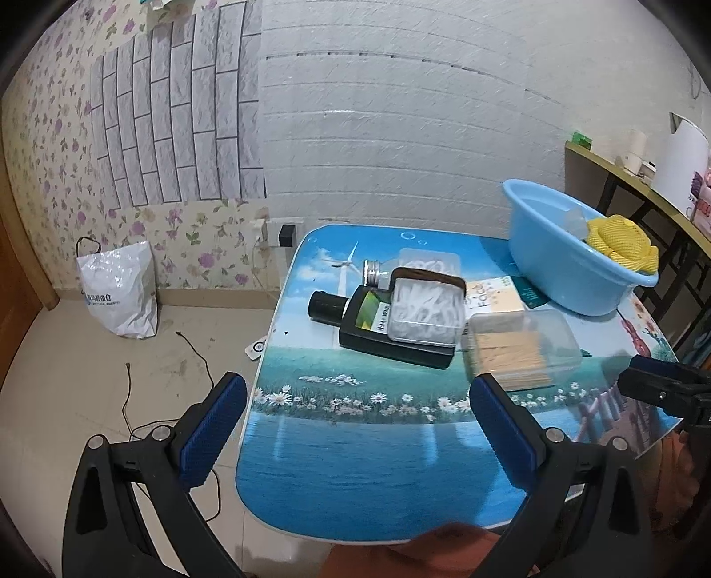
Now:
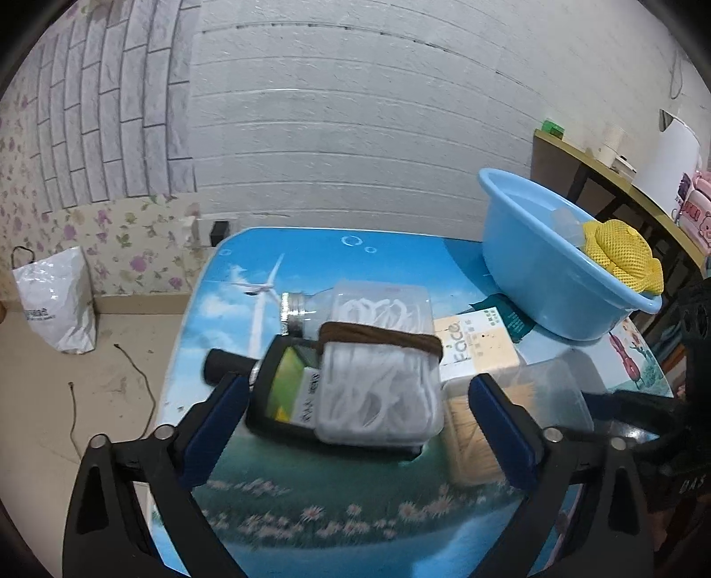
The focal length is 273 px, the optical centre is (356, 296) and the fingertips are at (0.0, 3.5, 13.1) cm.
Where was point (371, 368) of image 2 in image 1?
[423, 294]
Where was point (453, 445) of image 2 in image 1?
[476, 361]
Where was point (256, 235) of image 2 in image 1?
[333, 229]
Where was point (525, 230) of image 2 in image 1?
[532, 223]
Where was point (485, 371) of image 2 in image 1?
[498, 311]
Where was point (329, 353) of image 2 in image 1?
[398, 285]
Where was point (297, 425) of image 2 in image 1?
[375, 332]
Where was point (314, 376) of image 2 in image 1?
[386, 307]
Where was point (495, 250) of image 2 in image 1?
[516, 242]
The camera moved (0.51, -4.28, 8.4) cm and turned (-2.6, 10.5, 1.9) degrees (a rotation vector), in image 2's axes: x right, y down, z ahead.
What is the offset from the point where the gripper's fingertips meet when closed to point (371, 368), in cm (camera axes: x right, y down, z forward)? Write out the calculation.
In image 1: (423, 294)
Lens distortion: small
With the camera's turn undone = (423, 294) rotated by (2.6, -10.5, -1.9) degrees = (371, 280)
Disparity in y = 280 - 368 = -88 px
Pixels from centre = 280 - 296 = -16 px
Depth = (focal length × move down - pixels from centre × move ahead) / disparity = (273 × (-4.28) - (-16) × 8.4) / (-88) = (-1168.44 - (-134.4)) / (-88) = -1034.04 / (-88) = 11.8 cm
Right of the camera = (x - centre x) × depth / focal length = (371 - 356) × 11.8 / 273 = 0.6 cm
Down from the camera = (y - centre y) × depth / focal length = (368 - 296) × 11.8 / 273 = 3.1 cm
From the fingertips = (right, down, depth) - fingertips = (0.6, 3.1, 11.8) - (0.0, 3.5, 13.1) = (0.6, -0.4, -1.3) cm
Would the fingertips close on that exact spot? yes
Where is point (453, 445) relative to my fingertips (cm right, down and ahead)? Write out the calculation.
In image 1: (476, 361)
Lens distortion: too large to triangulate
Depth by eye ≈ 12.9 cm
Right of the camera ≈ 5.4 cm
Down from the camera ≈ 8.3 cm
From the fingertips = (right, down, depth) - fingertips = (5.4, 8.3, 12.9) - (0.0, 3.5, 13.1) = (5.4, 4.8, -0.2) cm
Would the fingertips close on that exact spot? no
